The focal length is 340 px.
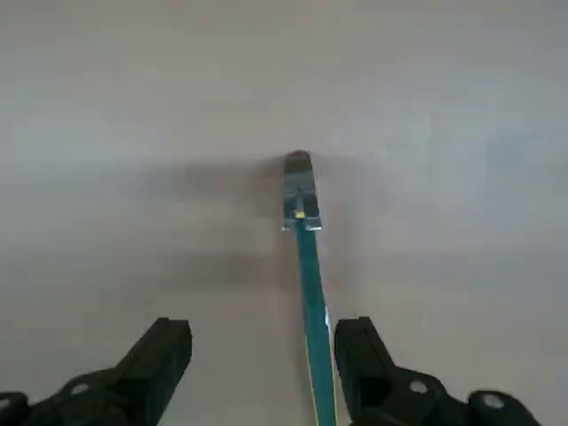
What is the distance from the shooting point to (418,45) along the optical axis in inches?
10.96

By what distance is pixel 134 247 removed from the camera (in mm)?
319

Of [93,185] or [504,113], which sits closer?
[504,113]

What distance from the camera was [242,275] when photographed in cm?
31.8

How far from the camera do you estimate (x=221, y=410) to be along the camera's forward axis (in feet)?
1.12

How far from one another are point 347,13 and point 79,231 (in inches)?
12.04

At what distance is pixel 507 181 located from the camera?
0.29 m

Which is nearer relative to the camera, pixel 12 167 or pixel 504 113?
pixel 504 113

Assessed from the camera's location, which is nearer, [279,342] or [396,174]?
[396,174]

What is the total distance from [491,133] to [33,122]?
40.1 cm

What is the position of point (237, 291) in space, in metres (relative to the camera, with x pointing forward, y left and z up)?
(0.321, 0.046, -0.070)

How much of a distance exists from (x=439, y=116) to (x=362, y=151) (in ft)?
0.23

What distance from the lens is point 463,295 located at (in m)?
0.31

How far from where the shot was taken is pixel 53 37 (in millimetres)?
294

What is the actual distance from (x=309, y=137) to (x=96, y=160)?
19.3cm

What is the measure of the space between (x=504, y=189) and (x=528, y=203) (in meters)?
0.03

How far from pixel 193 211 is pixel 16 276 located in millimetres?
191

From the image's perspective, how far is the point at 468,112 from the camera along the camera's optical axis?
0.28 m

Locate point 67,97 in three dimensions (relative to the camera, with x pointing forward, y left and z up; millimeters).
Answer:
(301, 194, 106)

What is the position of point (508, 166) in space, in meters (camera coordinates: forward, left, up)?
(0.289, -0.189, 0.043)

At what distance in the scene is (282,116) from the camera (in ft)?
0.96
